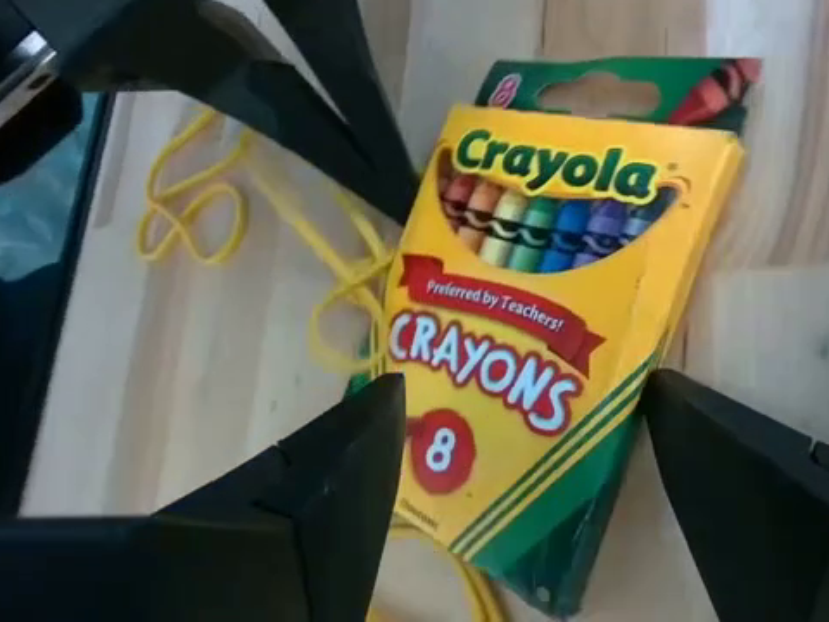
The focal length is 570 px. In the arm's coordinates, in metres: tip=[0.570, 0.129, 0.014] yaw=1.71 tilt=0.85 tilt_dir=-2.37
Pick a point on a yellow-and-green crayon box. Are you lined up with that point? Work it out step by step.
Yellow-and-green crayon box: pixel (525, 344)
Spot straight below the gripper: (540, 404)
Gap right in the image ≈ 0.000 m
Gap up in the image ≈ 0.011 m
Image right, in the arm's axes = (cos(yaw), sin(yaw)) = (cos(1.71), sin(1.71)) = (-0.139, 0.990)
Image up, in the arm's axes = (-sin(yaw), cos(yaw)) = (-0.990, -0.139)
Move = gap right × image right + gap up × image up = 0.000 × (-0.139, 0.990) + 0.011 × (-0.990, -0.139) = (-0.011, -0.002) m
Target = tip + move = (0.570, 0.129) + (-0.011, -0.002) = (0.559, 0.127) m
Distance to move = √((-0.011)² + (-0.002)²) = 0.011 m
Lined up (within 0.02 m)? 0.011 < 0.02, so yes
